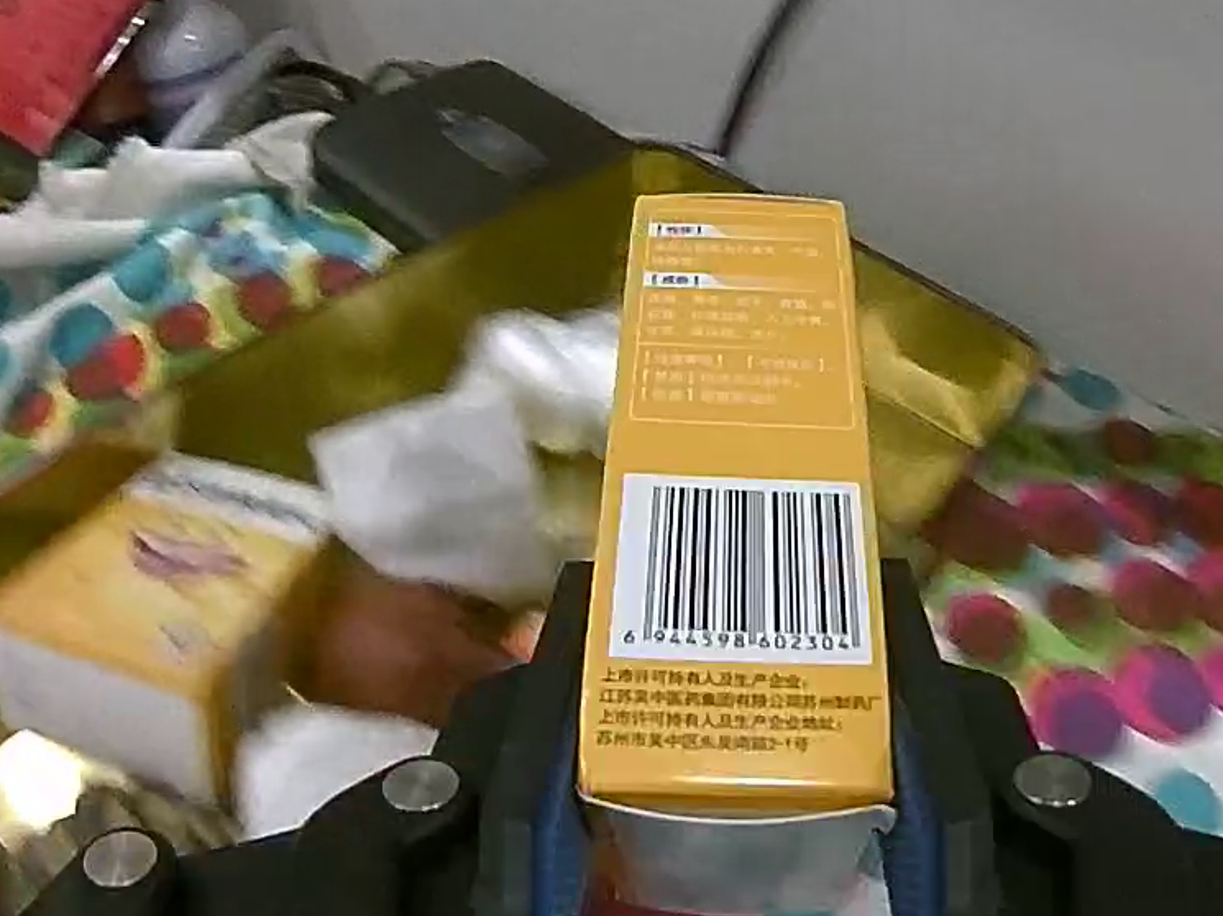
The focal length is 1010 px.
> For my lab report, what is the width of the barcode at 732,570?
2.5 centimetres
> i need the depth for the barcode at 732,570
9.9 centimetres
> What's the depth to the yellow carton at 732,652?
9.2 centimetres
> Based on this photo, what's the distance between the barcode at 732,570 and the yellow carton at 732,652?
0.9 centimetres
